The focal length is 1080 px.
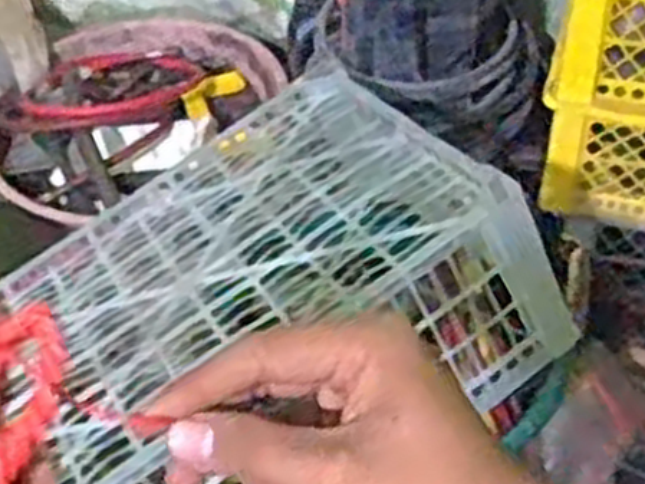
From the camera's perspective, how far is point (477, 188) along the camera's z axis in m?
0.723

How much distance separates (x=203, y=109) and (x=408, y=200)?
21.40 inches

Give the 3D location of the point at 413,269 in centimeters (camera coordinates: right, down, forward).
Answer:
(6.0, 1.7, 71.2)

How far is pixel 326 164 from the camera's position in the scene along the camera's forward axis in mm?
853

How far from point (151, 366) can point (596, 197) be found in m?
0.452

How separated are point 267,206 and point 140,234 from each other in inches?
4.81

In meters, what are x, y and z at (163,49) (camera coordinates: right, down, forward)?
(-0.190, -0.232, 1.305)

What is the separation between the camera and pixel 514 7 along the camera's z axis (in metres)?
1.059

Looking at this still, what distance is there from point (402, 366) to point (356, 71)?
0.617 m

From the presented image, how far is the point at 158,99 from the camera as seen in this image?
126.4cm

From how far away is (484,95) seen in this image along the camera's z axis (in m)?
1.025

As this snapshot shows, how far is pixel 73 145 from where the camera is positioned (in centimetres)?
119.3

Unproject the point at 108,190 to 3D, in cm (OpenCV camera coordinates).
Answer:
(-21.3, -5.4, 111.6)

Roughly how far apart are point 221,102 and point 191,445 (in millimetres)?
932

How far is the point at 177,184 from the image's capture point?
93.9cm

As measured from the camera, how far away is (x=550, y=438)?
0.879 metres

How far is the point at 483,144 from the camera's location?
3.457ft
